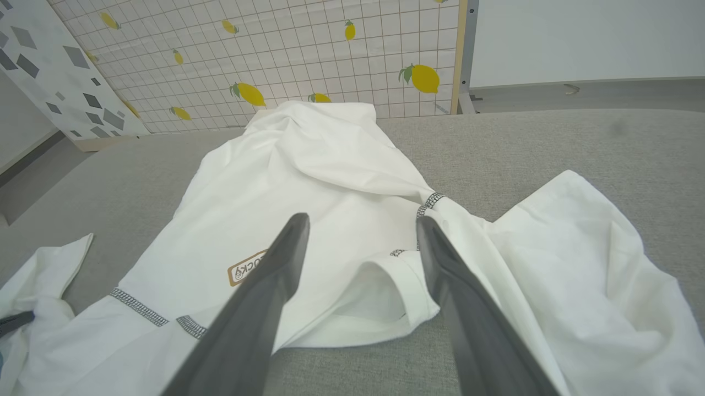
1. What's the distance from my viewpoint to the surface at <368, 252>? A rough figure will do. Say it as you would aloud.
twenty-four centimetres
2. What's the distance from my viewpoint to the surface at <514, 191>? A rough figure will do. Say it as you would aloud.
twenty-six centimetres
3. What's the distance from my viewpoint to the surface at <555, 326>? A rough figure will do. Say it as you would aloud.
sixteen centimetres
